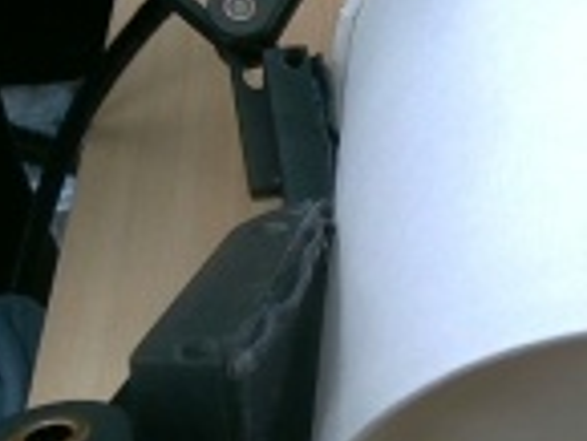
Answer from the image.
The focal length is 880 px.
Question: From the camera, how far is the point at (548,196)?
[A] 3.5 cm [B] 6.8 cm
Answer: B

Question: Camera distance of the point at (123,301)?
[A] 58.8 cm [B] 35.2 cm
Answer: B

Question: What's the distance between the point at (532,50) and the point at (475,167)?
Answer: 1.5 cm.

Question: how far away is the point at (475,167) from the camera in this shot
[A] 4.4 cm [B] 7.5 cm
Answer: B

